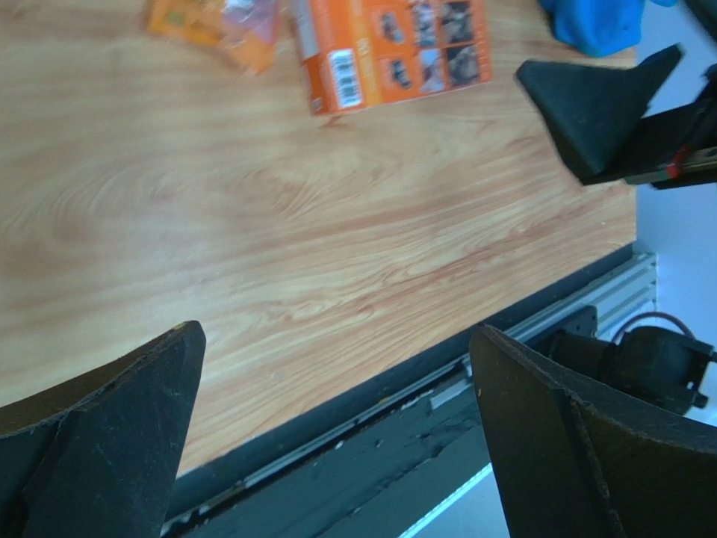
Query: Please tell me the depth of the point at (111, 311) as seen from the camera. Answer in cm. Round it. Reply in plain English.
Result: The point at (111, 311) lies at roughly 26cm from the camera.
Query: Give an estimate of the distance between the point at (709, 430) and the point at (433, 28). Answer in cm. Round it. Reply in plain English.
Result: Straight-line distance, the point at (709, 430) to the point at (433, 28): 35cm.
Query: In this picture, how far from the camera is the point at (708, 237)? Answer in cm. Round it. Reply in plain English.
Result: The point at (708, 237) has a depth from the camera of 69cm.
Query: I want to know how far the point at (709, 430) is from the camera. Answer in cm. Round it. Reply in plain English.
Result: Looking through the camera, the point at (709, 430) is about 8cm away.
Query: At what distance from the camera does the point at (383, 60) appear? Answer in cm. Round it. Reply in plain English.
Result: From where the picture was taken, the point at (383, 60) is about 34cm away.
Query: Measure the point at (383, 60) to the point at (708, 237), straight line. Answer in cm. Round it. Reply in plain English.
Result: The segment joining the point at (383, 60) and the point at (708, 237) has a length of 59cm.
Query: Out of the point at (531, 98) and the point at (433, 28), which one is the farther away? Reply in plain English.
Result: Seen from the camera, of the point at (531, 98) and the point at (433, 28) the further one is the point at (433, 28).
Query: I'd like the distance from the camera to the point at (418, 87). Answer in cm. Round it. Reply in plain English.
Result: Along the camera's viewing axis, the point at (418, 87) is 36cm out.
